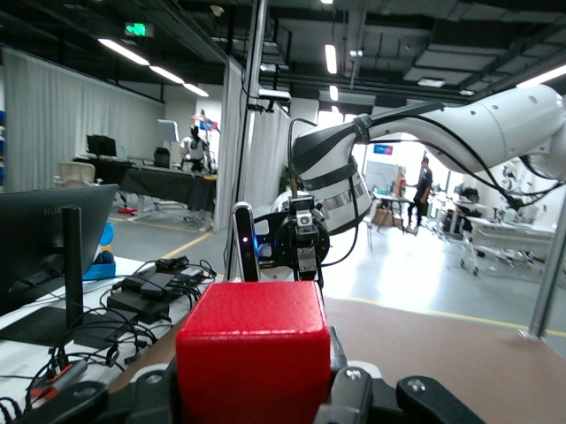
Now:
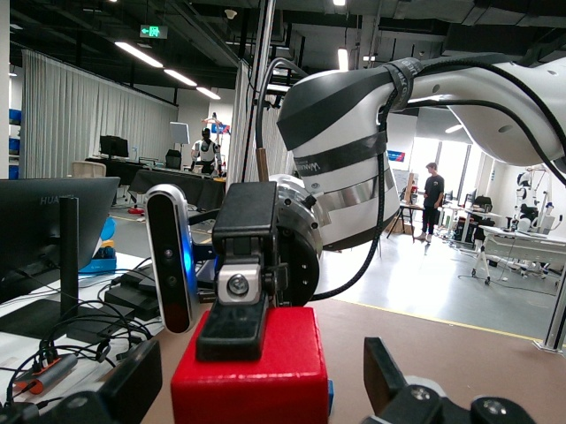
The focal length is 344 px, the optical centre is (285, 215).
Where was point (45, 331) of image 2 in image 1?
[52, 338]
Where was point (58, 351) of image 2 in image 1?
[69, 357]
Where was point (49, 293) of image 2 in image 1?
[51, 300]
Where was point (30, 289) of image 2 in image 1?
[35, 297]
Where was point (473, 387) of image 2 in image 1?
[463, 377]
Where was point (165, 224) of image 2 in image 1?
moved
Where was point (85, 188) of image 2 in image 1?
[86, 197]
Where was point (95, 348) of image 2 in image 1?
[104, 353]
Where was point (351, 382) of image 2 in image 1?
hidden
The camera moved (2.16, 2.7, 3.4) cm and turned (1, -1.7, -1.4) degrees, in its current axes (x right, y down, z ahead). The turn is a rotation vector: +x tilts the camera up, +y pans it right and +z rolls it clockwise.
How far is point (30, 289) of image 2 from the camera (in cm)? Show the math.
Same point in image 1: (35, 297)
Lens distortion: small
With the camera's turn undone = (35, 297) rotated by (-1, 1.7, 1.4) degrees = (47, 296)
Parallax in x = 47 - 30 = 17 px
Pixels from centre = 47 - 285 = -238 px
Depth = (focal length × move right - pixels from centre × move ahead) / parallax = (344 × 2.16 - (-238) × 3.4) / 17 = (743.04 - (-809.2)) / 17 = 1552.24 / 17 = 91.3 cm
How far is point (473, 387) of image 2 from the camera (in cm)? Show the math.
Same point in image 1: (463, 377)
Lens distortion: small
With the camera's turn undone = (463, 377) rotated by (-1, 1.7, 1.4) degrees = (474, 392)
Parallax in y = 392 - 387 = 5 px, too small to triangulate
Estimated depth ≈ 87.7 cm
